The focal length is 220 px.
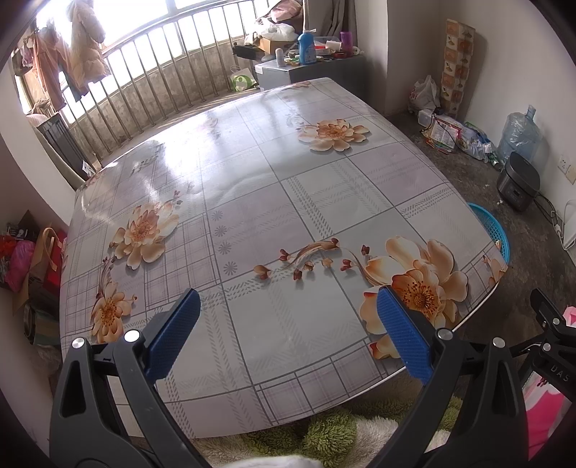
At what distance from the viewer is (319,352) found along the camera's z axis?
15.2 cm

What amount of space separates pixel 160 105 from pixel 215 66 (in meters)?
0.698

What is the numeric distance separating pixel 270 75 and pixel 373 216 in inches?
44.71

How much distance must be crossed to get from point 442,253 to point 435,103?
1.505 meters

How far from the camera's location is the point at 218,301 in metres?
0.190

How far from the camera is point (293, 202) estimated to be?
0.248m

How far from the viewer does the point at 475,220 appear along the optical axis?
7.80 inches

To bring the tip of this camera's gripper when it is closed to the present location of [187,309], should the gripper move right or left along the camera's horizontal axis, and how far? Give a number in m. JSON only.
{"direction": "left", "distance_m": 0.048}

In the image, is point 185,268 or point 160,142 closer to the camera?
point 185,268

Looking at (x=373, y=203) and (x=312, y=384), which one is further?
(x=373, y=203)

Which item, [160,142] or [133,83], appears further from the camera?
[133,83]

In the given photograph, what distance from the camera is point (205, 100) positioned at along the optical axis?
6.296 ft

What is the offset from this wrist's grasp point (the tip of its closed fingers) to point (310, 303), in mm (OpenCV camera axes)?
(18, 28, 48)

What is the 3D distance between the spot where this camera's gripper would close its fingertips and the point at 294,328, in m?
0.059

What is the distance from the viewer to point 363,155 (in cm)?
28.2

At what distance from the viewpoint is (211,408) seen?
5.07 inches

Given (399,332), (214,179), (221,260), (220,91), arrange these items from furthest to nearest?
1. (220,91)
2. (214,179)
3. (221,260)
4. (399,332)

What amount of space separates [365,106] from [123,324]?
1.772 ft

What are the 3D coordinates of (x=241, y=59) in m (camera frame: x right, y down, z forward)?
(-0.507, -1.753, 1.760)

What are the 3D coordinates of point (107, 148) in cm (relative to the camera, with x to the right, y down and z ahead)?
(-198.7, -88.2, 167.6)

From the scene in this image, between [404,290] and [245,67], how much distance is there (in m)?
2.475

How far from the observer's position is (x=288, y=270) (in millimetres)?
200

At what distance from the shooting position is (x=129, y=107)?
154.2 cm

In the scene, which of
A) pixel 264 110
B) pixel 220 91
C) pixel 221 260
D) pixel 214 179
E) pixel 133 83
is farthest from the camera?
pixel 220 91

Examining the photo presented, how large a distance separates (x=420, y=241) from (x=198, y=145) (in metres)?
0.383

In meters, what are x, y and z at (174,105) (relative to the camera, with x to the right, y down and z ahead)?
(-1.206, -1.288, 1.809)

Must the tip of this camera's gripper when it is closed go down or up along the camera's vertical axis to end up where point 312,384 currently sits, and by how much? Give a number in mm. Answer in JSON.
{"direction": "down", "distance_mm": 83}
